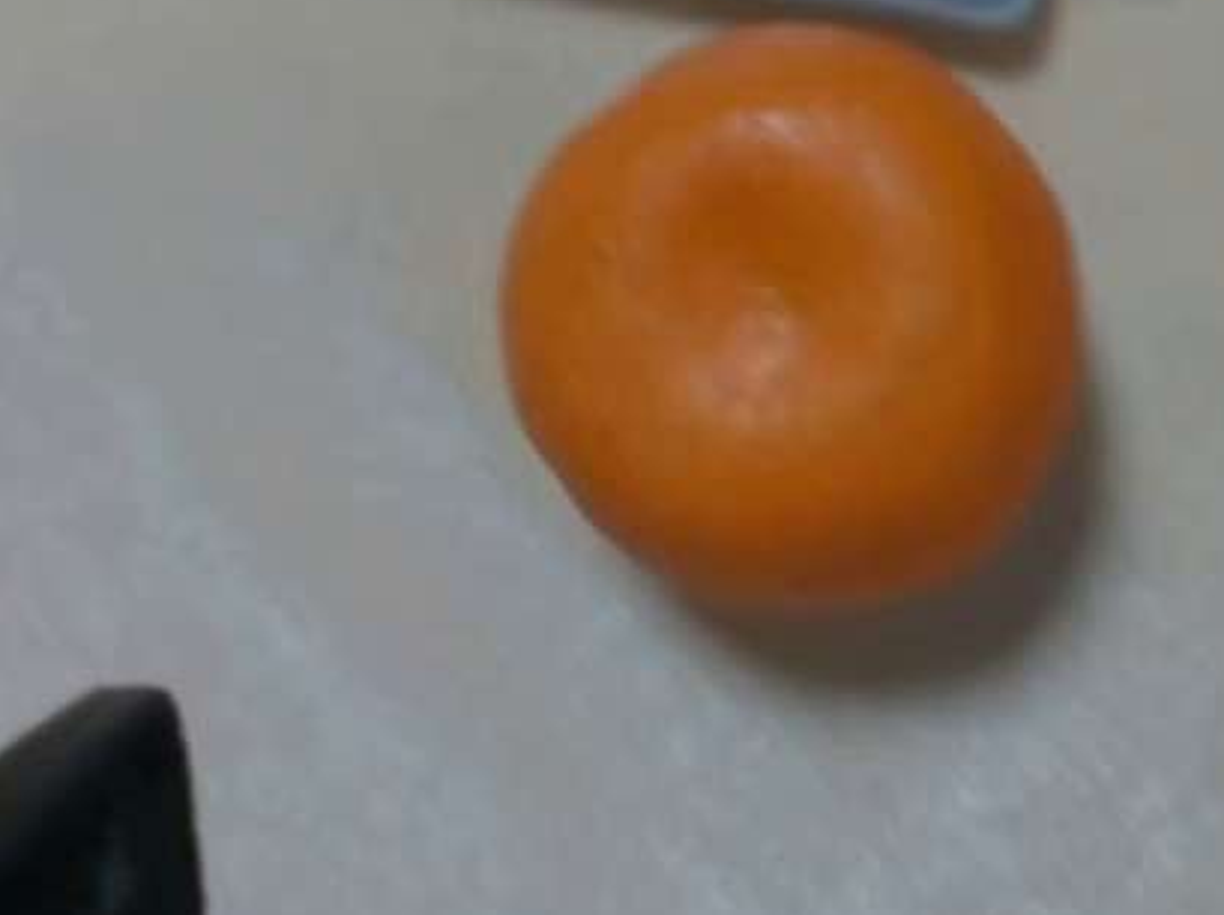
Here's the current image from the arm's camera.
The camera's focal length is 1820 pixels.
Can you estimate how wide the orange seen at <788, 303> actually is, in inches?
2.7
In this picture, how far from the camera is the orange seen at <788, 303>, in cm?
21.2
